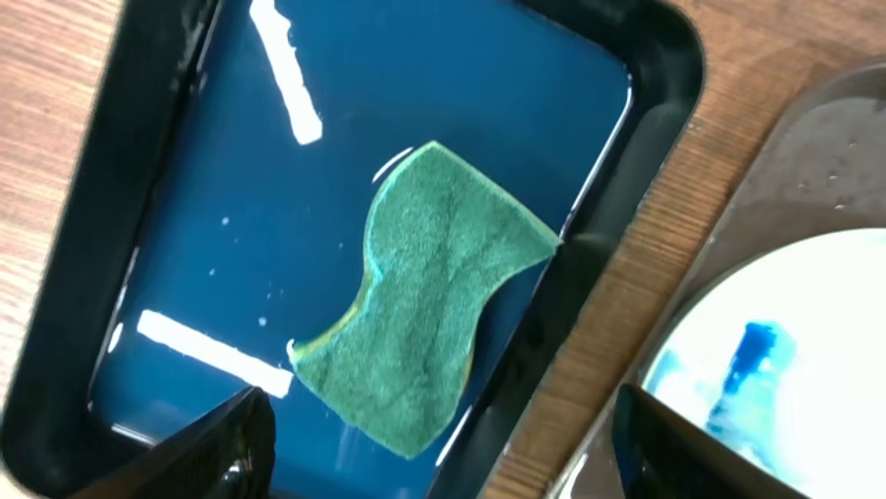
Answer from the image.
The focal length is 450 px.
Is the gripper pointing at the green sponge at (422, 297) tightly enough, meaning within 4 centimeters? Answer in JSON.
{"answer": true}

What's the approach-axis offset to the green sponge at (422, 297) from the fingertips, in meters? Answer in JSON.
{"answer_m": 0.079}

